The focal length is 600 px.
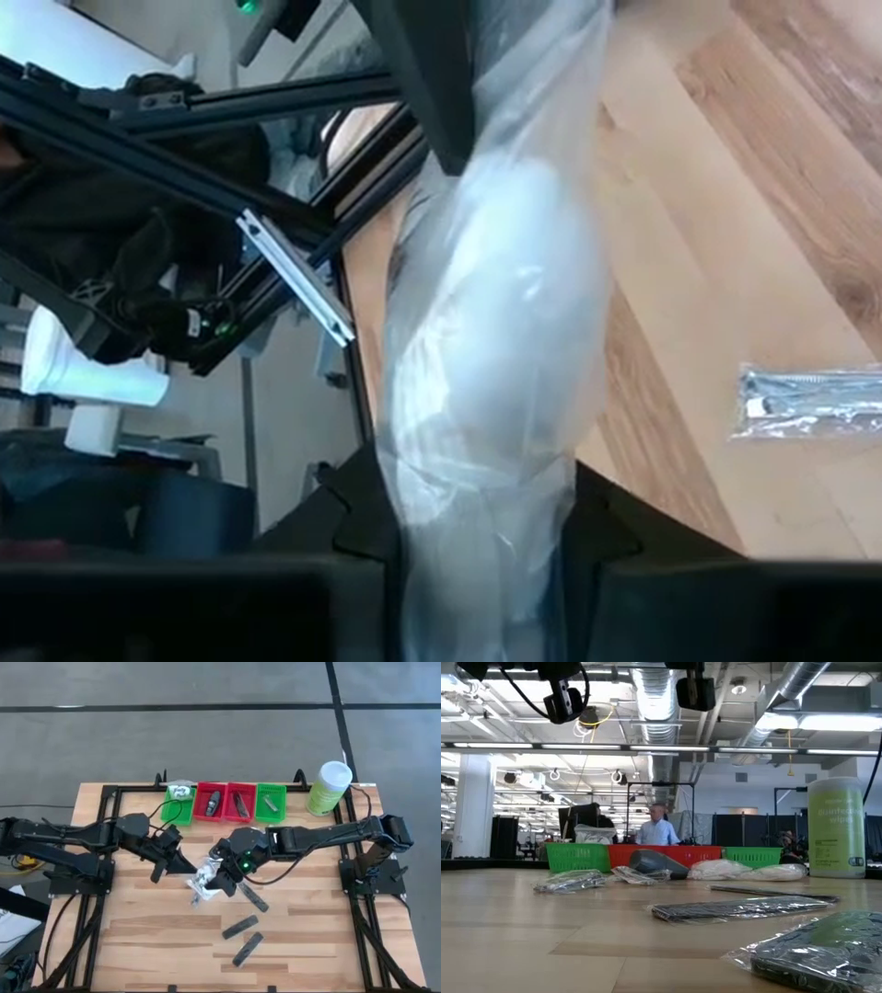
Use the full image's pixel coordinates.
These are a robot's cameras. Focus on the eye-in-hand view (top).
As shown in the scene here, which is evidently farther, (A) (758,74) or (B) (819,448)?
(A) (758,74)

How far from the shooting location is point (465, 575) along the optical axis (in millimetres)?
72

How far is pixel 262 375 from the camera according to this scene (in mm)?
2225

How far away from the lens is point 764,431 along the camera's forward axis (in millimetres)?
299

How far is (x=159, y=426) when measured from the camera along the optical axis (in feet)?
9.144

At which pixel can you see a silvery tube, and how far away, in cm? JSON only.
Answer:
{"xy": [846, 398], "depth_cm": 27.8}

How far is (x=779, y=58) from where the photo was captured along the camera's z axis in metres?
0.343

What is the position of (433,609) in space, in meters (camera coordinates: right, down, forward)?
(-0.001, 0.034, 0.072)

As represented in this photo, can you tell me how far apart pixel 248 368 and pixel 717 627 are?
7.887ft

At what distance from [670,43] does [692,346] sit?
8.02 inches

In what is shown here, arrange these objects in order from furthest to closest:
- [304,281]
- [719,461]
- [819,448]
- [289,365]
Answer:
[289,365] → [304,281] → [719,461] → [819,448]

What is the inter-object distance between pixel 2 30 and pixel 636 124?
13.324ft

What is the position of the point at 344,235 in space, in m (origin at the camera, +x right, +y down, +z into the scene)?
(-0.097, -0.096, 0.588)

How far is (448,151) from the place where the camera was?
0.282ft

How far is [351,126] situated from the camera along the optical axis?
0.638 m

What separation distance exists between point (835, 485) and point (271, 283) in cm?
52.9

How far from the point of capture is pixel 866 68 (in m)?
0.312
